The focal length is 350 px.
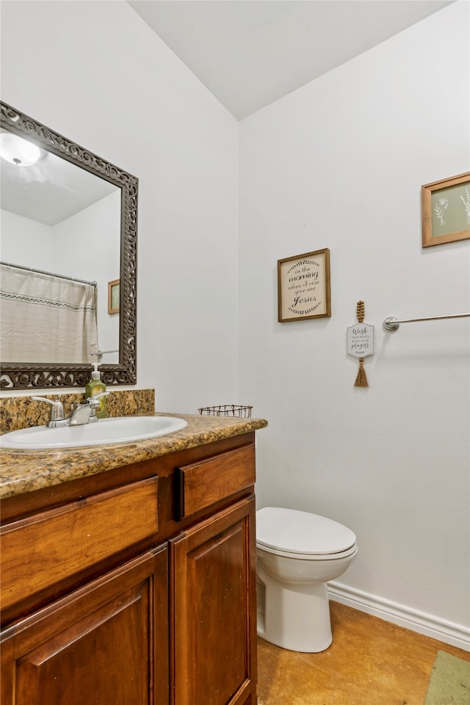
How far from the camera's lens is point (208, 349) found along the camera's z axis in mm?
1863

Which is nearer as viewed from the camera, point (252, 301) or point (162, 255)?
point (162, 255)

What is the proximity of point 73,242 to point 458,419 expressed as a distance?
1.63m

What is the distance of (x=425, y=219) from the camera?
1.53 metres

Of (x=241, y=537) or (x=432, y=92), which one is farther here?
(x=432, y=92)

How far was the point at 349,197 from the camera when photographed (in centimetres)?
175

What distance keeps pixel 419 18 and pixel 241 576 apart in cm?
234

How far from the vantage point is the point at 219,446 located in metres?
0.98

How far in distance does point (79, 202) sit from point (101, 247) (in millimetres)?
163

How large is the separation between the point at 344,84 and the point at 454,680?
2.56m

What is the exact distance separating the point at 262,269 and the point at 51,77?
1237mm

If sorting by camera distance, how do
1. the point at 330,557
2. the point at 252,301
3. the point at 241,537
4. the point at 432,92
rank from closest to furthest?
the point at 241,537
the point at 330,557
the point at 432,92
the point at 252,301

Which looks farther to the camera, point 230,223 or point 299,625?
point 230,223

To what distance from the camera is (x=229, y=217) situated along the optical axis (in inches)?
82.0

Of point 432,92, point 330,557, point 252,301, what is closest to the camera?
point 330,557

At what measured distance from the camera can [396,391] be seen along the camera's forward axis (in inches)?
62.4

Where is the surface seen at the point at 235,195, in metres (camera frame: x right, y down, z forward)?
(0.00, -0.95, 2.14)

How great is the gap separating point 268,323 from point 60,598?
5.25 feet

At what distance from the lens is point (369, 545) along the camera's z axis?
5.35 feet

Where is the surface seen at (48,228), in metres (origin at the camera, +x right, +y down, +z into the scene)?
(-0.61, -0.41, 1.16)

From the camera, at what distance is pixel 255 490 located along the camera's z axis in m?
2.02

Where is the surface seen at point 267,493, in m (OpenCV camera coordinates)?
(0.18, 0.78, 1.95)

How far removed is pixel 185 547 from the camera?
2.75ft
